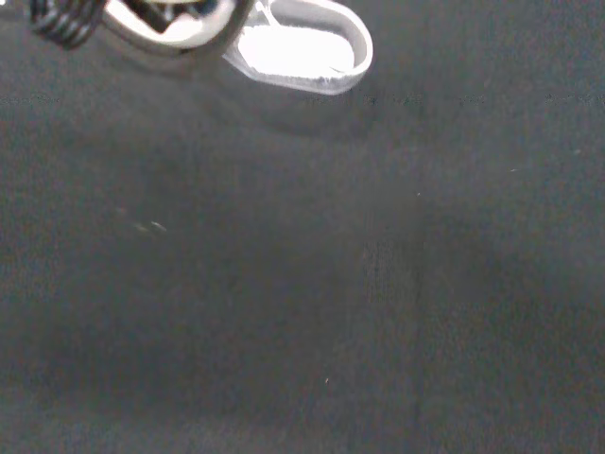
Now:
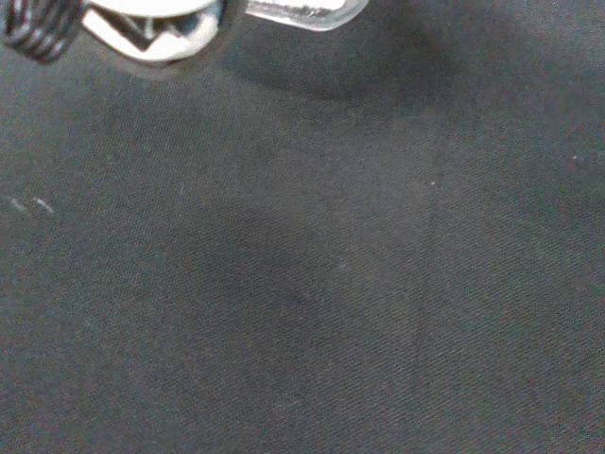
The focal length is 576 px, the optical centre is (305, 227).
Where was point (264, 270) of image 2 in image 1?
[311, 260]
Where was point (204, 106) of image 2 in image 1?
[258, 151]
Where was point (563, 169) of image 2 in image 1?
[507, 180]
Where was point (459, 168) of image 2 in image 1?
[436, 183]
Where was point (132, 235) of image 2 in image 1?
[221, 242]
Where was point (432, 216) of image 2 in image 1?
[421, 217]
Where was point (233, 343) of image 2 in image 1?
[296, 310]
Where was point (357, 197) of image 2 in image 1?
[369, 207]
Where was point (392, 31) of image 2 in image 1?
[382, 90]
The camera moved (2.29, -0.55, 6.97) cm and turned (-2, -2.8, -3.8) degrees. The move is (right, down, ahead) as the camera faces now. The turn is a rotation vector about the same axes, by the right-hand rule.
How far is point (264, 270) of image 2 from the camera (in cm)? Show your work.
Match in image 1: (311, 260)
Lens distortion: small
With the camera's turn undone = (311, 260) rotated by (2, 2.8, 3.8) degrees = (338, 241)
Parallax in x = 338 - 264 = 74 px
Pixels from centre = 338 - 305 = 33 px
Depth = (focal length * move right - pixels from centre * move ahead) / parallax = (576 * 2.29 - 33 * 6.97) / 74 = (1319.04 - 230.01) / 74 = 1089.03 / 74 = 14.7 cm
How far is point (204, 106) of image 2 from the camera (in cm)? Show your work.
Match in image 1: (258, 151)
Lens distortion: small
With the camera's turn undone = (258, 151) rotated by (2, 2.8, 3.8) degrees = (292, 129)
Parallax in x = 292 - 204 = 88 px
Pixels from centre = 292 - 305 = -13 px
Depth = (focal length * move right - pixels from centre * move ahead) / parallax = (576 * 2.29 - (-13) * 6.97) / 88 = (1319.04 - (-90.61)) / 88 = 1409.65 / 88 = 16.0 cm
